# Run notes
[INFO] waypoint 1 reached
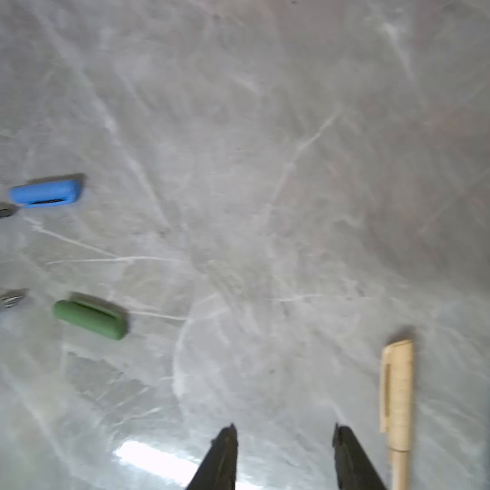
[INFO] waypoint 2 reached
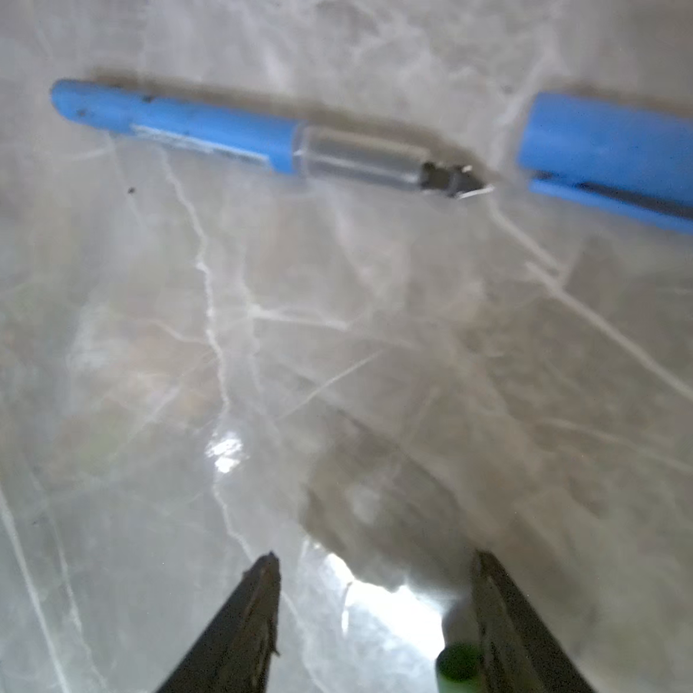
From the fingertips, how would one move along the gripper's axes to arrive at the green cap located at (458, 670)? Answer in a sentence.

The three-part move needed to put the fingertips on the green cap located at (458, 670) is 0.021 meters to the right, 0.021 meters down and 0.008 meters back.

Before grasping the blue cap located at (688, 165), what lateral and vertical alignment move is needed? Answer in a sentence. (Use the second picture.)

Lining up the fingers on the blue cap located at (688, 165) means moving them 0.057 meters to the right and 0.084 meters up.

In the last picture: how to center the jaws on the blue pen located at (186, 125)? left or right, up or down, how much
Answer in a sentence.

The horizontal and vertical correction to target the blue pen located at (186, 125) is 0.048 meters to the left and 0.091 meters up.

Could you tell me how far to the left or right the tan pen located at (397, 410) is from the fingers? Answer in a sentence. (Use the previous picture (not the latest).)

The arm's lateral step to align the jaws with the tan pen located at (397, 410) is 0.067 meters to the right.

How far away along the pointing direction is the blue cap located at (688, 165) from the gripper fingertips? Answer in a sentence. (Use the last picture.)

The remaining forward travel before the fingers are even with the blue cap located at (688, 165) is 0.017 meters.

